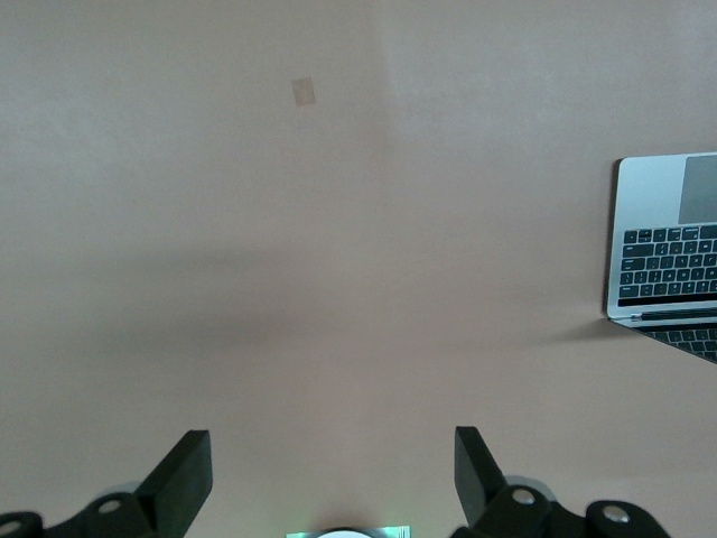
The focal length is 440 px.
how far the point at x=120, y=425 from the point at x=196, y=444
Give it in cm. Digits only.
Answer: 58.7
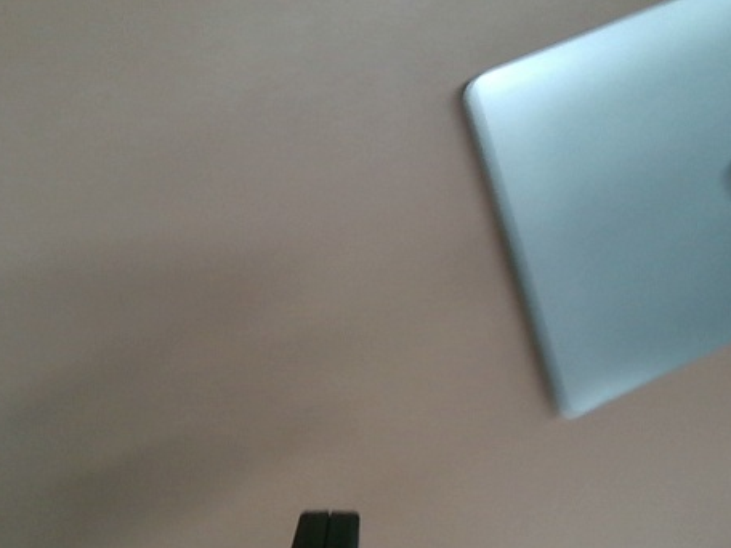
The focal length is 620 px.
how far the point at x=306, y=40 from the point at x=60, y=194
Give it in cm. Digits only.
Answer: 13.9
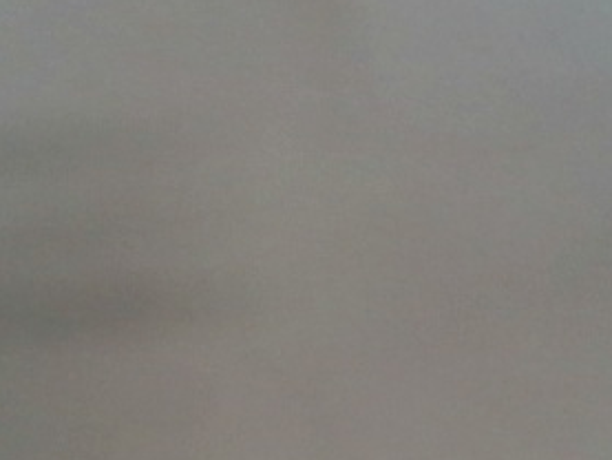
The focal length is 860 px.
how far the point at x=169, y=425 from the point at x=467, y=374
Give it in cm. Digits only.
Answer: 21.7
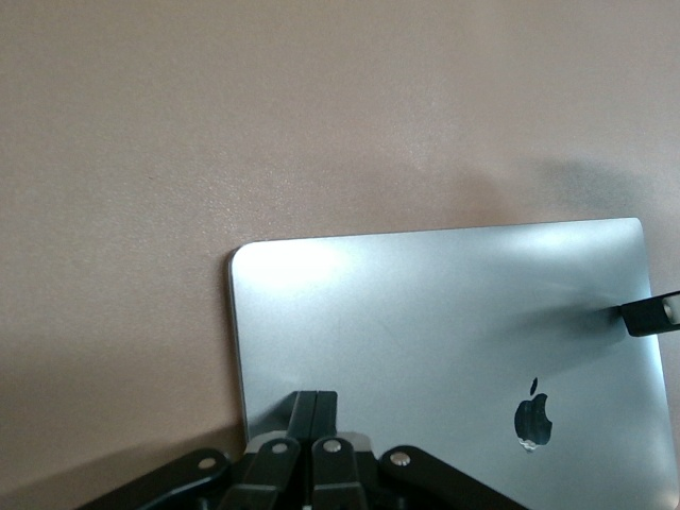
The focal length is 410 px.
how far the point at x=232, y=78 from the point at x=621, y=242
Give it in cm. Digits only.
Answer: 27.1
